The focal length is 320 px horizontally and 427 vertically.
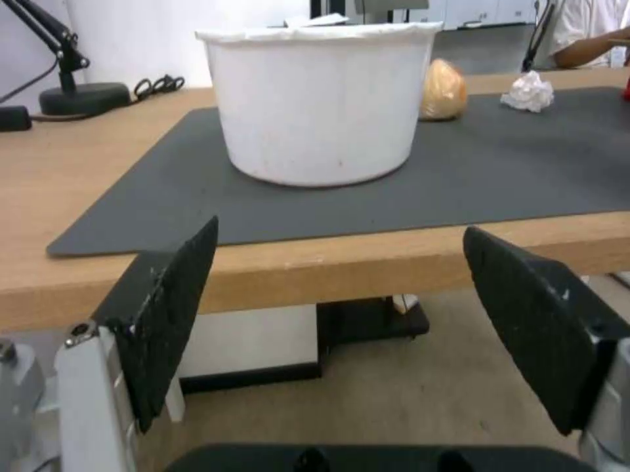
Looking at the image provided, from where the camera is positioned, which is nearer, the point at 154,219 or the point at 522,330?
the point at 522,330

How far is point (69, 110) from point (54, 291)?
18.87 inches

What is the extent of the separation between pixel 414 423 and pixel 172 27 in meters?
1.062

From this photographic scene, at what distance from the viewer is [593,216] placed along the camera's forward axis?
24.0 centimetres

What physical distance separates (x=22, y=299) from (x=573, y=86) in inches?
34.38

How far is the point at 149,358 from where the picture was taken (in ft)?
0.270

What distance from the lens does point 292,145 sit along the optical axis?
255 mm

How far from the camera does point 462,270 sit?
8.63 inches

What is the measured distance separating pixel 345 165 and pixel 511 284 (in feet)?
0.593

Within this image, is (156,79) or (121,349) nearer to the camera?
(121,349)

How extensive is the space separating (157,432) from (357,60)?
1.088 meters

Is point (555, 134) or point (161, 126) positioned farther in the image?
point (161, 126)

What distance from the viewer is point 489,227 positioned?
23.0 cm

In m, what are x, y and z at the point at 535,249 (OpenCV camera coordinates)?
(0.150, 0.007, 0.217)

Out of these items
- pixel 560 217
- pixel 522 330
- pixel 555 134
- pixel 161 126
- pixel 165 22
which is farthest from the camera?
pixel 165 22

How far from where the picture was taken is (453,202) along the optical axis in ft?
0.847

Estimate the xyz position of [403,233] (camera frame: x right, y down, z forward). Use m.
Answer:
(0.063, -0.002, 0.230)

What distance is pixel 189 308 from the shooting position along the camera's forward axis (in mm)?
105

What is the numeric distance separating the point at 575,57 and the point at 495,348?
133.9 centimetres

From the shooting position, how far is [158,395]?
87 mm

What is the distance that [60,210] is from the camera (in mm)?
270

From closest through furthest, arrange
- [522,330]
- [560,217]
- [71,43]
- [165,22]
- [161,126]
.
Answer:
[522,330], [560,217], [161,126], [71,43], [165,22]

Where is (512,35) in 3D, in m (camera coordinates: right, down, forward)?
(1.776, -1.369, 2.871)
